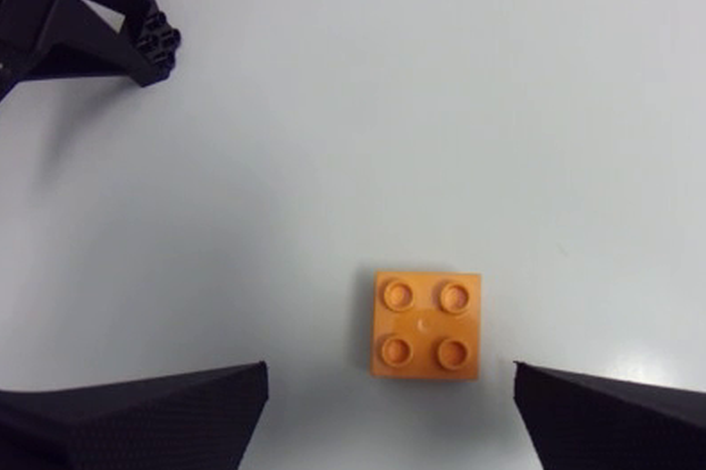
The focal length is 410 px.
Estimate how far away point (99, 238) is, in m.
0.157
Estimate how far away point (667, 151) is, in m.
0.140
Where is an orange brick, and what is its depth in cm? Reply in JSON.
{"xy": [426, 326], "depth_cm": 11.7}
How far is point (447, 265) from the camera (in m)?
0.140
